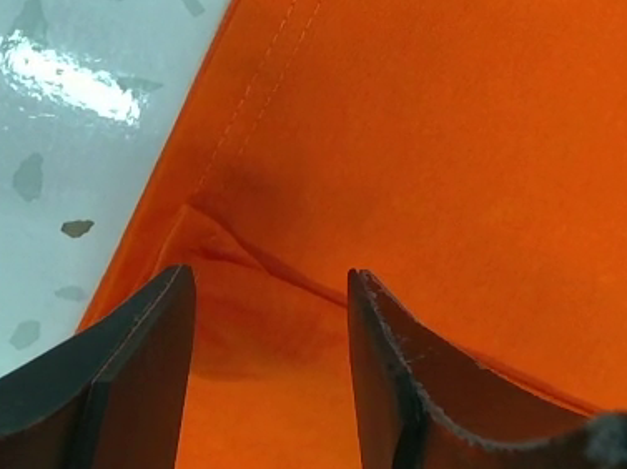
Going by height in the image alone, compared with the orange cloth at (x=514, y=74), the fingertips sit lower.
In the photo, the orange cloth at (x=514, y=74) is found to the right of the gripper.
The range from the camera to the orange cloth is 17.0 centimetres.
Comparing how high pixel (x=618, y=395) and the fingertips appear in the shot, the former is lower.
